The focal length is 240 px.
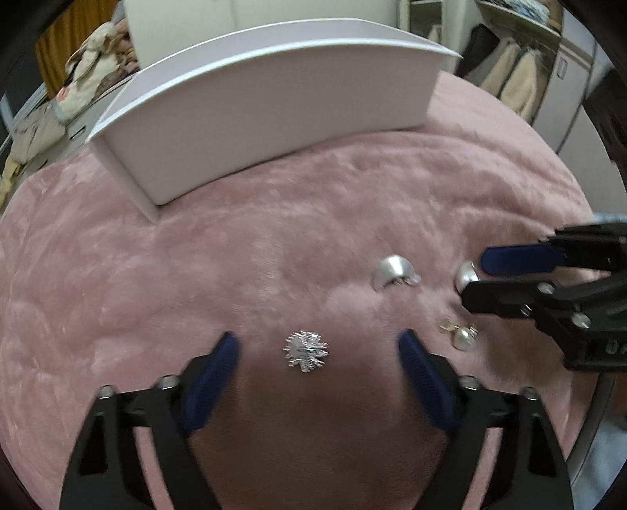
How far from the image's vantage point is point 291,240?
145mm

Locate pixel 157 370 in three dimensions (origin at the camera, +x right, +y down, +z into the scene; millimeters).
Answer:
(-87, 55, 103)

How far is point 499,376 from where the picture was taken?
0.095 m

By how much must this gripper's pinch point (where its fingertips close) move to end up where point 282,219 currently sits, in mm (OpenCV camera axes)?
(-21, -68, 22)

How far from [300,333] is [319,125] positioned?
157 mm

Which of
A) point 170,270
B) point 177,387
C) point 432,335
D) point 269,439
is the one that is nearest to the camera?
point 177,387

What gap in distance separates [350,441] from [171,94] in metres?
0.209

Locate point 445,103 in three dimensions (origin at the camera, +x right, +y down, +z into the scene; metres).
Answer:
(0.176, -0.226, 0.232)

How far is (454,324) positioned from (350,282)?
6.4 cm

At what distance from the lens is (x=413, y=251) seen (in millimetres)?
138

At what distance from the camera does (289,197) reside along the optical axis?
161 millimetres

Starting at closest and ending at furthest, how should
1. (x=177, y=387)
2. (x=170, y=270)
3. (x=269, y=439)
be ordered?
(x=177, y=387) < (x=269, y=439) < (x=170, y=270)

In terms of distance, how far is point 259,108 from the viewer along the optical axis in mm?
135

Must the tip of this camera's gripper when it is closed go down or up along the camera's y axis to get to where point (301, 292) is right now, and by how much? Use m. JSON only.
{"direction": "up", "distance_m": 0.023}

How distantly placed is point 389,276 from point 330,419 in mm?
81

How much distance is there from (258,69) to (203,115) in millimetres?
47

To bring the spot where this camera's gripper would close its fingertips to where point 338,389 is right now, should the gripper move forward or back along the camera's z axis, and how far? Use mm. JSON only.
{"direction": "back", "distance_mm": 28}

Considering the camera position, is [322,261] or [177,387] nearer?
[177,387]

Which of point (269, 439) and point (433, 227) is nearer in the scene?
point (269, 439)

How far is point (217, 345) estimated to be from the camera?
96mm

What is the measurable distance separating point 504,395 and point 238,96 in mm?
204

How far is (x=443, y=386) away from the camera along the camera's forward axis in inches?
2.69

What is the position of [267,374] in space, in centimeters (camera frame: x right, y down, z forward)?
(-2.3, 5.0, 10.7)

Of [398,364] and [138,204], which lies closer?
[398,364]

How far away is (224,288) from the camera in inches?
5.12

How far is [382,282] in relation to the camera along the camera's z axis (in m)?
0.129

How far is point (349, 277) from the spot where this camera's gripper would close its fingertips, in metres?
0.036
